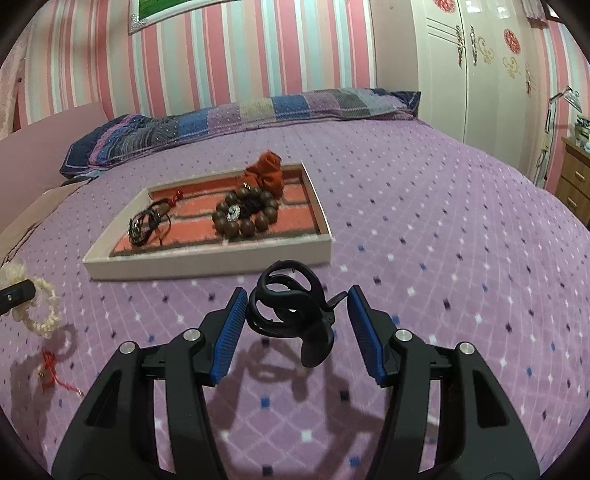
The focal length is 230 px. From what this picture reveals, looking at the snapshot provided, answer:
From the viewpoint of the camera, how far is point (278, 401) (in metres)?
0.121

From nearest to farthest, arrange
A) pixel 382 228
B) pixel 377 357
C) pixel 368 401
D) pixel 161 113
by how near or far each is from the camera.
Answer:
pixel 377 357 → pixel 368 401 → pixel 382 228 → pixel 161 113

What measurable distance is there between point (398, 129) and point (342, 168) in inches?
22.52

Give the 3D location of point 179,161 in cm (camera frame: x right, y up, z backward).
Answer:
(-37.9, 24.2, -65.9)

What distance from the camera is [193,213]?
1.141ft

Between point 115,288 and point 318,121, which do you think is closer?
point 115,288

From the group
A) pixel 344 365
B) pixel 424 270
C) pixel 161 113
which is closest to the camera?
pixel 344 365

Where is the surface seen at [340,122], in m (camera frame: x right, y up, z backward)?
(0.209, 0.510, -0.931)

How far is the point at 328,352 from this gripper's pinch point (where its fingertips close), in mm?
38

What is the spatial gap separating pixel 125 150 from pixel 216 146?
0.665m

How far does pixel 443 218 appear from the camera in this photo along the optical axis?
10.83 inches

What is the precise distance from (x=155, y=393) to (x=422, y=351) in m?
0.179

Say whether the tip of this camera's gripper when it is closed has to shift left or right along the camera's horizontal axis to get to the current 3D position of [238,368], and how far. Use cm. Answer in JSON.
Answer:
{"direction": "left", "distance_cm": 4.2}

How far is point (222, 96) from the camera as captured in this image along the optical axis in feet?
4.571

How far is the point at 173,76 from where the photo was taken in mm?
1234

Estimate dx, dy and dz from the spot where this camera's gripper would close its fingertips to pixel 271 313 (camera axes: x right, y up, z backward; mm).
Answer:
(-20, -29, -52)

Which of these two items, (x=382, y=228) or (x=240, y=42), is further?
(x=240, y=42)

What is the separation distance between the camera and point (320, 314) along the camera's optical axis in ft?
0.346

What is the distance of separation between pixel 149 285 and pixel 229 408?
168mm

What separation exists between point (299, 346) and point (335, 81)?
177.3 centimetres

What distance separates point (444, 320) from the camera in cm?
15.1

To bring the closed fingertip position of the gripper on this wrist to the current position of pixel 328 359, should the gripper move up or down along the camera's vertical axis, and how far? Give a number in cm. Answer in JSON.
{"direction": "down", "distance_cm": 5.3}

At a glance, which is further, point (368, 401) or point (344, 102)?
point (344, 102)

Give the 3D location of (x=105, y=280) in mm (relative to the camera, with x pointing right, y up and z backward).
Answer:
(-256, -62, -225)

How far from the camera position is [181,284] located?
0.713 ft

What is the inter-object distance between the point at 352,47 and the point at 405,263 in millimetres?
1783

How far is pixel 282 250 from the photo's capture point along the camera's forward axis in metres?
0.219
